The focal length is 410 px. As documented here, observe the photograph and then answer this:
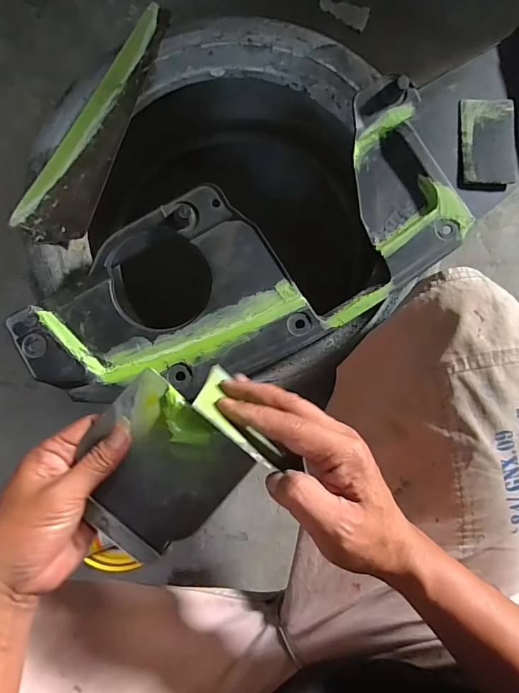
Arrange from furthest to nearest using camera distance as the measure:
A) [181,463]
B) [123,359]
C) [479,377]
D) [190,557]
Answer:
[190,557]
[123,359]
[479,377]
[181,463]

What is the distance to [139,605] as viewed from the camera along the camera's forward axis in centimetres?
38.3

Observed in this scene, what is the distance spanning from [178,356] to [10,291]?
41.6 cm

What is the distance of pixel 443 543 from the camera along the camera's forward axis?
36.4 centimetres

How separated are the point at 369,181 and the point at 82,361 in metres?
0.412

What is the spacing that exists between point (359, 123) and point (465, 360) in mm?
333

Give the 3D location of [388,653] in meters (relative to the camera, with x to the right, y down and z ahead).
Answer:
(0.114, 0.270, 0.360)

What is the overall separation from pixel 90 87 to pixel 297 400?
500 mm

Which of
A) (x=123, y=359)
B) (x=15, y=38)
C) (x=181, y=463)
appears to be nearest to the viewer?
(x=181, y=463)

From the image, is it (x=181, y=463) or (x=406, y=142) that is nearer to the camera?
(x=181, y=463)

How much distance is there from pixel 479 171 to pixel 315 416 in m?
0.428

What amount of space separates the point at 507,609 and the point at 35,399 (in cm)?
72.0

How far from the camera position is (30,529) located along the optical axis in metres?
0.274

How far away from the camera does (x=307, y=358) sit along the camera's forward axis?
1.697ft

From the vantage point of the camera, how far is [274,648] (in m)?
0.378

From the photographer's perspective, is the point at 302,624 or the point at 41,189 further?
the point at 41,189

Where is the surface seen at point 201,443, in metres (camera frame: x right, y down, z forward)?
(-0.047, 0.079, 0.333)

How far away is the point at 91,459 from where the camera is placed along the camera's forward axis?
304 mm

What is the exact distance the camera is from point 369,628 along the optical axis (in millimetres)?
368

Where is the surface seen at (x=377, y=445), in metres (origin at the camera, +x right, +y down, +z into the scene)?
(0.117, 0.098, 0.402)

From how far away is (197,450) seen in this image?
0.332 metres

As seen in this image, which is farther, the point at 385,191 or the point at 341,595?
the point at 385,191

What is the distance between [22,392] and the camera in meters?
0.712
